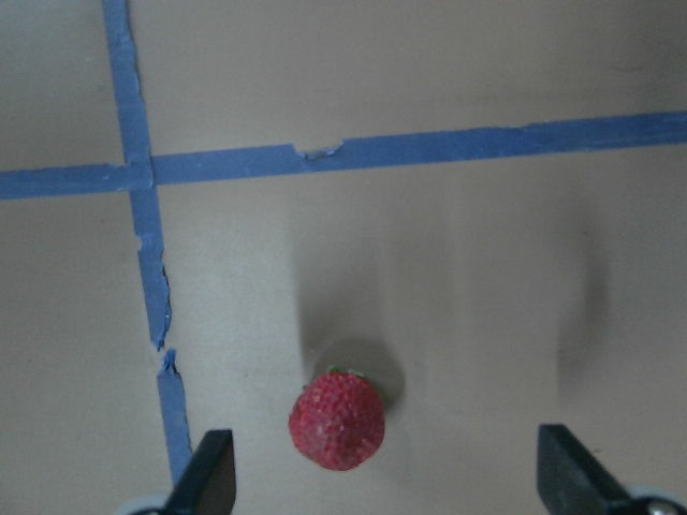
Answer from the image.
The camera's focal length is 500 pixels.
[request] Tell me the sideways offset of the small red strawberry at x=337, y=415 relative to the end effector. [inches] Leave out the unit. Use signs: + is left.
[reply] +0.6
